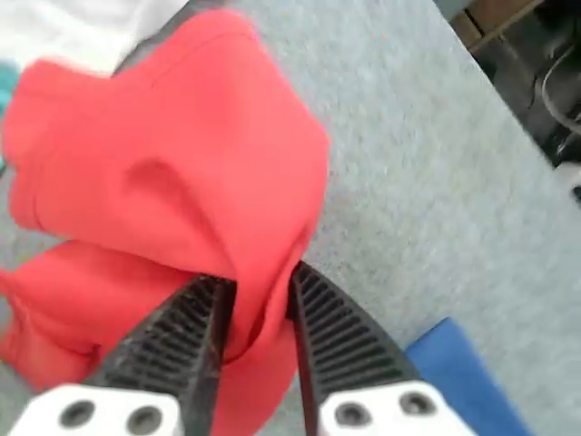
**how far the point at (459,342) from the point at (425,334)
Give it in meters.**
Straight line: 0.028 meters.

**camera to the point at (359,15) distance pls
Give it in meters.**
Looks like 0.380 meters.

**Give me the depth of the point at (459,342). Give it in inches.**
13.3 inches or so.

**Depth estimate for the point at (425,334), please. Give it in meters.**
I'd say 0.339 meters.

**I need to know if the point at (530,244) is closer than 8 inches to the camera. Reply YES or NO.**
NO

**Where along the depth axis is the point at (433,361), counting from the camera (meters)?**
About 0.325 meters.

